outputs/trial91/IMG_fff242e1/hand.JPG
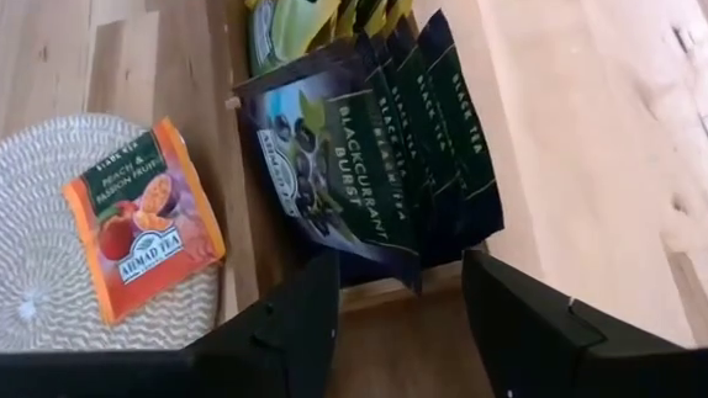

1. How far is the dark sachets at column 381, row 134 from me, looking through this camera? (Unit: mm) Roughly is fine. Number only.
110
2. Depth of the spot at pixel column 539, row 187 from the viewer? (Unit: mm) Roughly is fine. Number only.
159
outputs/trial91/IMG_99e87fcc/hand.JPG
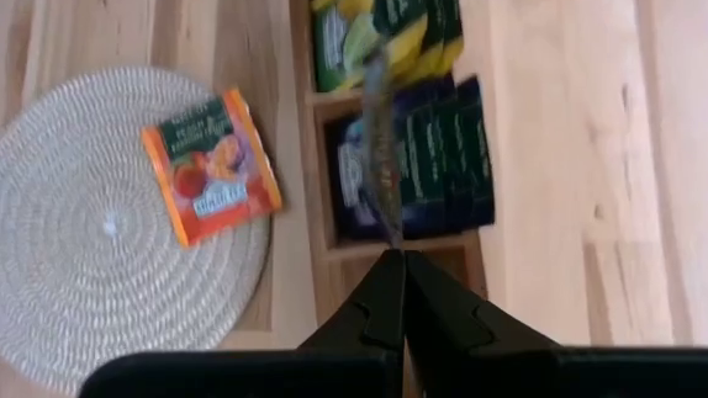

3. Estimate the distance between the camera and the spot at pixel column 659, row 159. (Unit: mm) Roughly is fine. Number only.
222
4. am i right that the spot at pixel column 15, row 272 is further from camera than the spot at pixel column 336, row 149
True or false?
True
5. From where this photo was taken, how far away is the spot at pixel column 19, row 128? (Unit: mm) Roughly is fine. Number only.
266
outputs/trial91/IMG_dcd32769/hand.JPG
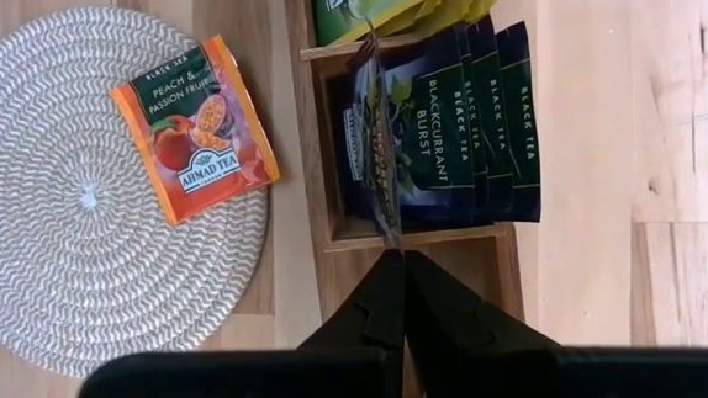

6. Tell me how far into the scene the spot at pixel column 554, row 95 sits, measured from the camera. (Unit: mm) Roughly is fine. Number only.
191
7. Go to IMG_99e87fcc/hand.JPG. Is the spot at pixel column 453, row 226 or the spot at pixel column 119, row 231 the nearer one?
spot at pixel column 453, row 226
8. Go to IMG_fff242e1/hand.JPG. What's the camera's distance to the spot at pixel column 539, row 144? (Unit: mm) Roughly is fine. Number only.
164
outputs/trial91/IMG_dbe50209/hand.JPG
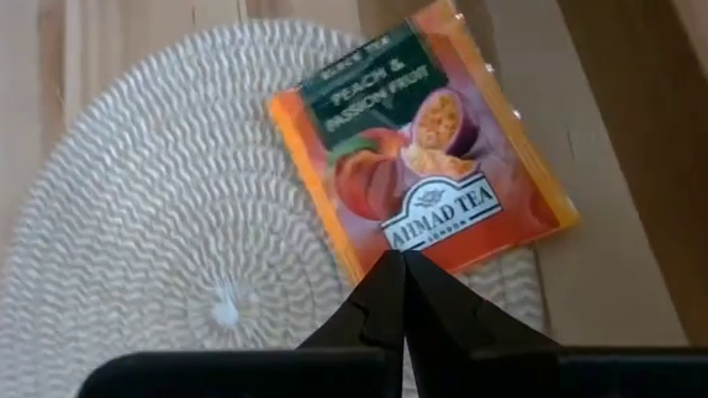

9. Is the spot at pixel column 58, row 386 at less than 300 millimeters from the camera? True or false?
True
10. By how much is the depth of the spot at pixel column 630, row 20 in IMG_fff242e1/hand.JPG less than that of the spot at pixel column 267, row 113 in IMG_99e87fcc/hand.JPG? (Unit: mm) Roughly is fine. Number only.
84
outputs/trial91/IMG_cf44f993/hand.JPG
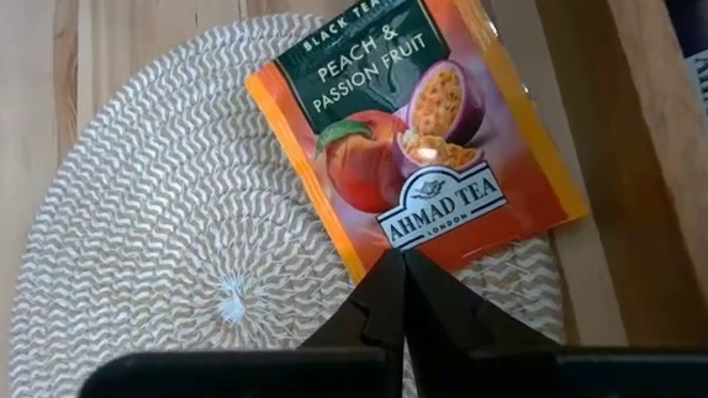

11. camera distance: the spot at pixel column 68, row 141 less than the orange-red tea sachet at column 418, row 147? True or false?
False
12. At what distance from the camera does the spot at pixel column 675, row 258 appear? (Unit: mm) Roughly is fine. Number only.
100
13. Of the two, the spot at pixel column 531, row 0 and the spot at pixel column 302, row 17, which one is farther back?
spot at pixel column 302, row 17
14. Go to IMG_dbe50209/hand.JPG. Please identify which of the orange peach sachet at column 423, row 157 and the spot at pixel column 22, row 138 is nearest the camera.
orange peach sachet at column 423, row 157
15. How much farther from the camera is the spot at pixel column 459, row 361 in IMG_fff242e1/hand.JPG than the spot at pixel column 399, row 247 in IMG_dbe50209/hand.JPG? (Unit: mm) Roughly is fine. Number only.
32
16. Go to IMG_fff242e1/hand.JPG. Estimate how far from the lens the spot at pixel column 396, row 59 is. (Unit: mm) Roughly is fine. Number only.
119
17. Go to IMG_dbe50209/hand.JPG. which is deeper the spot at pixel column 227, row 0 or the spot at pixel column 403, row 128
spot at pixel column 227, row 0
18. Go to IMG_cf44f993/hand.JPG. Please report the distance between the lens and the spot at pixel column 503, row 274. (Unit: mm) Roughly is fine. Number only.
109
